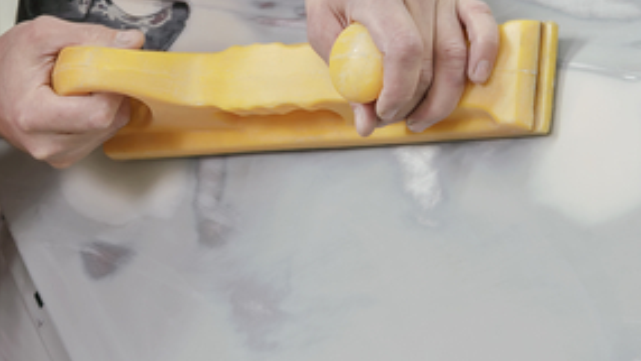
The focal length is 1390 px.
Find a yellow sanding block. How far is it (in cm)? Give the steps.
Pixel: (299, 97)
Endpoints: (61, 93), (550, 88)
Apparent size = √((550 - 61)² + (93 - 88)²) = 489 px
Real size ≈ 38.0 cm
Distance = focal length · real size / apparent size = 1390 · 38.0 / 489 = 108.0 cm
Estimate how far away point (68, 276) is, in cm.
112.6
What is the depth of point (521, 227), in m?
0.95
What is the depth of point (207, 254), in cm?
108.2
